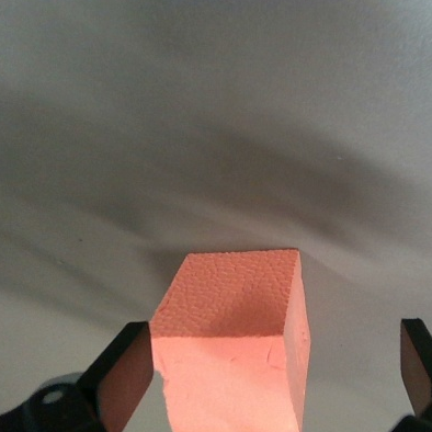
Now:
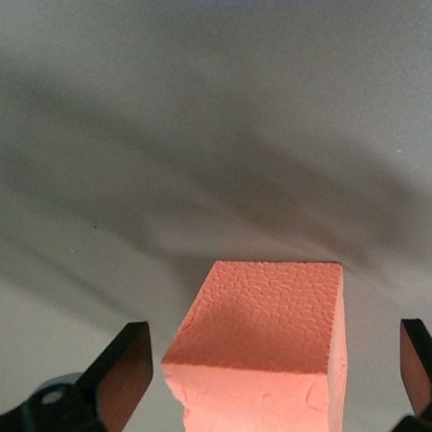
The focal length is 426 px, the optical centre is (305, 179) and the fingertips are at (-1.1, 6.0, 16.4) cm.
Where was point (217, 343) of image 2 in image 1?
[190, 319]
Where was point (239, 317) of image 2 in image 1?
[209, 297]
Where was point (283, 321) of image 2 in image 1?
[247, 298]
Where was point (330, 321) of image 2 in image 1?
[287, 295]
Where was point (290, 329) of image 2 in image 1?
[252, 303]
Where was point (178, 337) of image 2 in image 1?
[155, 317]
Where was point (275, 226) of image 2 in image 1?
[239, 220]
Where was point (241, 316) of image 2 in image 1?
[211, 296]
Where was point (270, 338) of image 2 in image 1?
[235, 312]
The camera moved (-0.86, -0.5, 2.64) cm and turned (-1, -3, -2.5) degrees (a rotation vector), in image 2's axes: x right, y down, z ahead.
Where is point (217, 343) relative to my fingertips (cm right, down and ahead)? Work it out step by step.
Match in image 1: (190, 319)
Lens distortion: small
Without the rotation = (190, 319) rotated by (1, 3, 2.5) degrees = (208, 305)
Parallax in y = 305 − 343 = -38 px
Pixels from centre = 305 − 179 = 126 px
Depth = (focal length × move down − pixels from centre × move ahead) ÷ parallax = (426 × (-0.5) − 126 × 2.64) ÷ (-38) = (-213 − 332.64) ÷ (-38) = -545.64 ÷ (-38) = 14.4 cm
Right of the camera = (x − centre x) × depth ÷ focal length = (217 − 305) × 14.4 ÷ 426 = -3.0 cm
Down from the camera = (y − centre y) × depth ÷ focal length = (343 − 179) × 14.4 ÷ 426 = 5.5 cm
Offset = (right, down, depth) − fingertips = (-3.0, 5.5, 14.4) − (-1.1, 6.0, 16.4) = (-1.9, -0.5, -2.0) cm
Between the fingers? yes
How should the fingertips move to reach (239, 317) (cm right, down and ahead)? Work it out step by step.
Match in image 1: (209, 297)
Lens distortion: small
Without the rotation = (209, 297) rotated by (1, 3, 2.5) degrees = (228, 284)
Parallax in y = 284 − 317 = -33 px
Pixels from centre = 284 − 179 = 105 px
Depth = (focal length × move down − pixels from centre × move ahead) ÷ parallax = (426 × (-0.5) − 105 × 2.64) ÷ (-33) = (-213 − 277.2) ÷ (-33) = -490.2 ÷ (-33) = 14.9 cm
Right of the camera = (x − centre x) × depth ÷ focal length = (239 − 305) × 14.9 ÷ 426 = -2.3 cm
Down from the camera = (y − centre y) × depth ÷ focal length = (317 − 179) × 14.9 ÷ 426 = 4.8 cm
Offset = (right, down, depth) − fingertips = (-2.3, 4.8, 14.9) − (-1.1, 6.0, 16.4) = (-1.2, -1.2, -1.5) cm
Between the fingers? maybe
